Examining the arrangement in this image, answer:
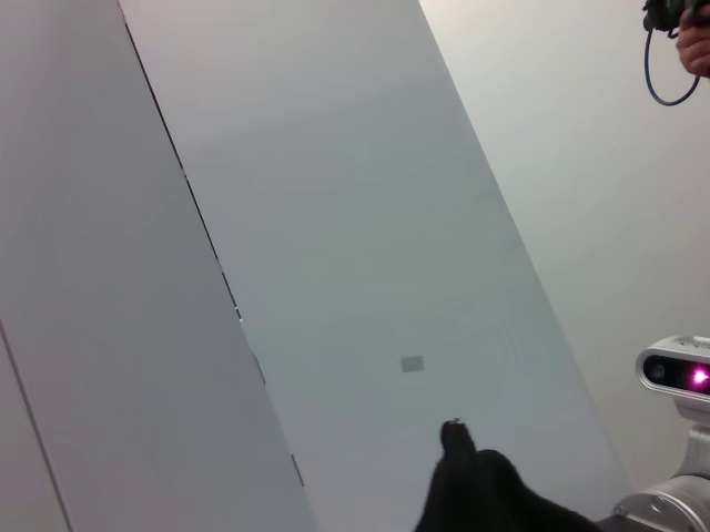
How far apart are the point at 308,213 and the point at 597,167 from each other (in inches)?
39.91

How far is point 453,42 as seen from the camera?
5.946 ft

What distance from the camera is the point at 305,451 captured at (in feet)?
3.23

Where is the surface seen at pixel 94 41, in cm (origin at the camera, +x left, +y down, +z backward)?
(34.6, -31.3, -93.6)

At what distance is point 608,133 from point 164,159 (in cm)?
119.0

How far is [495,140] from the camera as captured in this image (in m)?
1.80

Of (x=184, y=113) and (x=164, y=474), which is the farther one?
(x=184, y=113)

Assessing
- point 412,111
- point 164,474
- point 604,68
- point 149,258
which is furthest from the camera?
point 604,68

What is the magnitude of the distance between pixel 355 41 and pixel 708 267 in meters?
1.12

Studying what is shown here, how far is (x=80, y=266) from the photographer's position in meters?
0.71

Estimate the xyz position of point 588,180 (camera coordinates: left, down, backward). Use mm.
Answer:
(-616, -228, -1741)

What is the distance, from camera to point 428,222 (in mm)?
1006

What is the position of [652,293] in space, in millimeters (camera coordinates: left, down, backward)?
(-767, 61, -1714)

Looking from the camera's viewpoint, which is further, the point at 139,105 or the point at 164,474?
the point at 139,105

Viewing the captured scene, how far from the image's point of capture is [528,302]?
991 mm

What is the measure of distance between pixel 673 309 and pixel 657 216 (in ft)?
0.77

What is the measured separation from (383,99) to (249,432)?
0.53 meters

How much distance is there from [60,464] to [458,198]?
0.65 meters

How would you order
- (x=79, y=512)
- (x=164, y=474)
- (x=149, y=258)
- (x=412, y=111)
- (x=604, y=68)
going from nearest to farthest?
(x=79, y=512) < (x=164, y=474) < (x=149, y=258) < (x=412, y=111) < (x=604, y=68)

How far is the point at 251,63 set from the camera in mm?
1037

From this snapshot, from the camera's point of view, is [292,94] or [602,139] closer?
[292,94]

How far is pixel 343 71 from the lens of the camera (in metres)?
1.03

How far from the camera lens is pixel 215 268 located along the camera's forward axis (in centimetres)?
99.9
